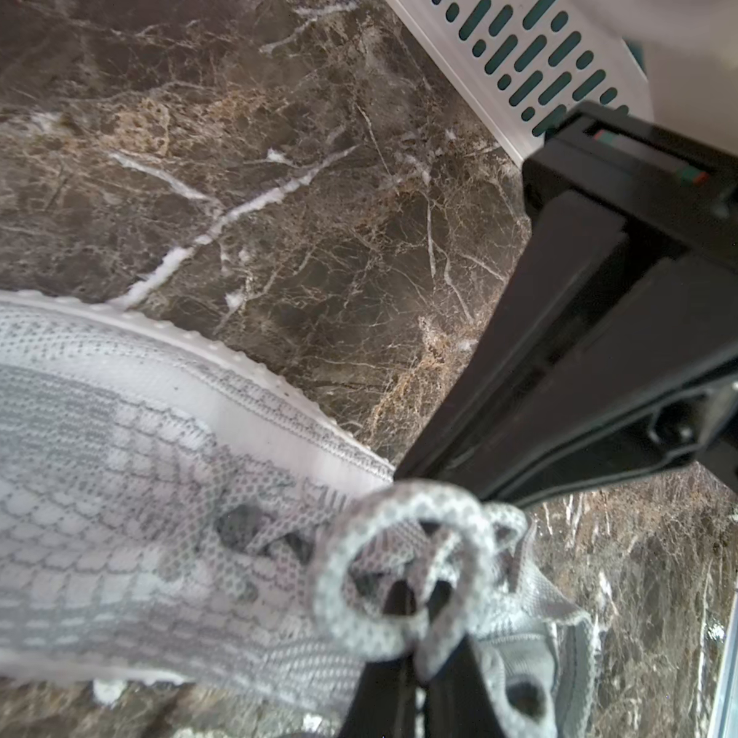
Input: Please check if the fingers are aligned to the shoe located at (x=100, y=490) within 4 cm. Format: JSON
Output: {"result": false}
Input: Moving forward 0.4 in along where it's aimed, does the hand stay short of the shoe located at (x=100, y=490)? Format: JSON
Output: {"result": true}
